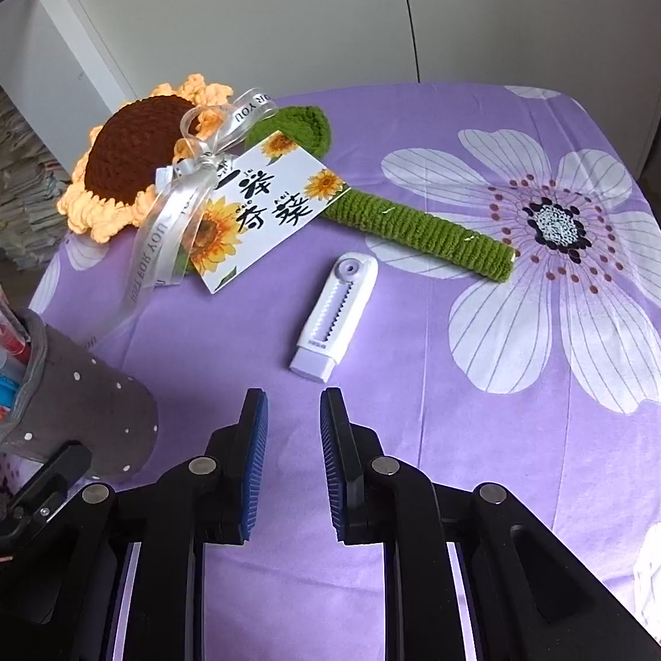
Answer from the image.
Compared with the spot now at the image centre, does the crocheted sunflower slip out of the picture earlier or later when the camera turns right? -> earlier
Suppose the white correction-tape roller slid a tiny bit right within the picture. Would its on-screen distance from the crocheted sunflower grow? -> yes
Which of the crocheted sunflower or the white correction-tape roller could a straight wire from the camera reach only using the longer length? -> the crocheted sunflower
